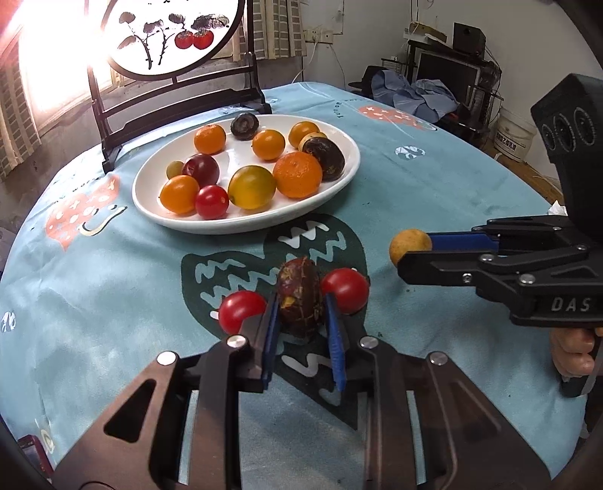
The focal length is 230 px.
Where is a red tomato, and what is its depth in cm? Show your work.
Location: (348, 285)
Edges: (330, 272), (364, 306)
Size in pixels = √((364 - 330)² + (306 - 272)²) = 48 px
Physical size ≈ 2.9 cm
Distance = focal length · physical size / size in pixels = 230 · 2.9 / 48 = 13.9 cm
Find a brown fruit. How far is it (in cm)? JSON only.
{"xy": [409, 240], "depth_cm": 12.0}
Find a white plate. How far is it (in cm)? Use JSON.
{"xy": [237, 155], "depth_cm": 28.4}
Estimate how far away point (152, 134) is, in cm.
39.5
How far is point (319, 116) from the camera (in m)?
0.395
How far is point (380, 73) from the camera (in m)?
0.917
